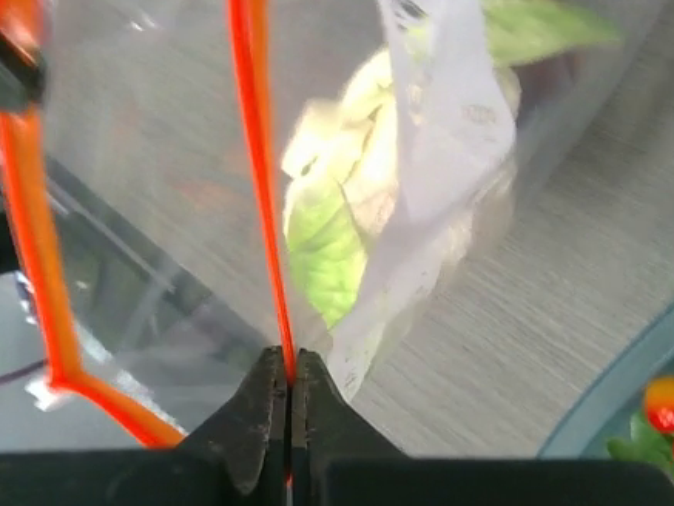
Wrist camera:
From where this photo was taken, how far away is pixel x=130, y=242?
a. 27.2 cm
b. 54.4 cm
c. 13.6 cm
b. 54.4 cm
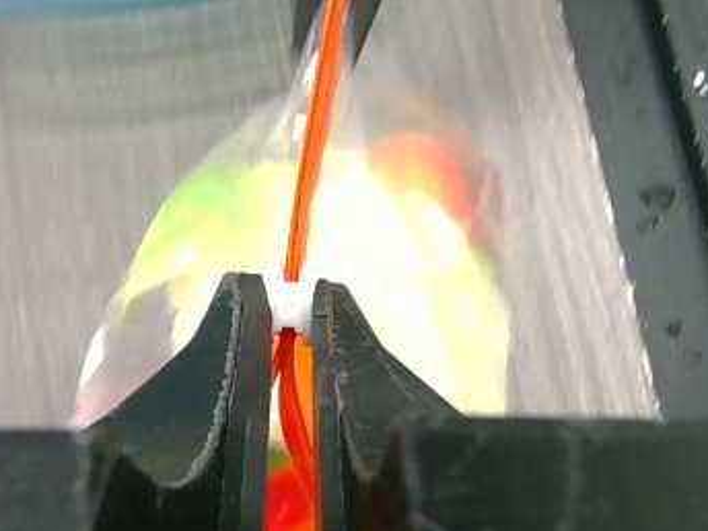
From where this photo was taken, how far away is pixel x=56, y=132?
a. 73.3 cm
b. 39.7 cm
b. 39.7 cm
